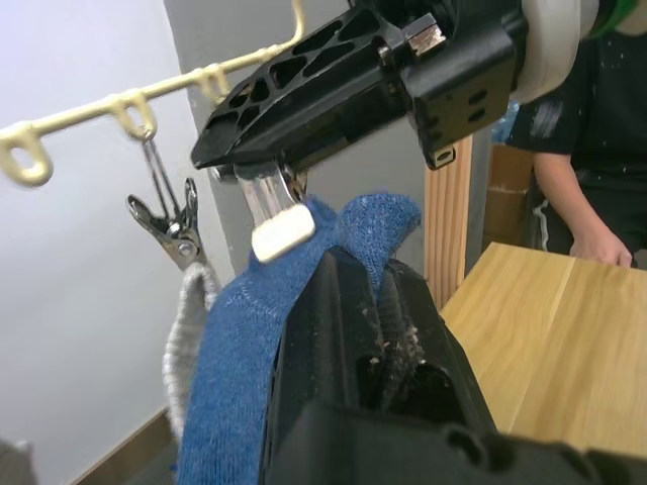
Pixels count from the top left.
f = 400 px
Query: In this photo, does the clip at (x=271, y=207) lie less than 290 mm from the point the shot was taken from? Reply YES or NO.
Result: YES.
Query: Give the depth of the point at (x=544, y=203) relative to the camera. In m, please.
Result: Approximately 0.873 m.
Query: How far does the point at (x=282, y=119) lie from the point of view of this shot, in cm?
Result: Approximately 10.8 cm.
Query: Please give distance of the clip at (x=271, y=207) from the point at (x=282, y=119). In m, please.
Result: Approximately 0.026 m.
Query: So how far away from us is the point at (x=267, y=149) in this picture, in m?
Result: Approximately 0.113 m.
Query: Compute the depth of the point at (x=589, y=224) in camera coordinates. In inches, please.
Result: Approximately 30.2 in.
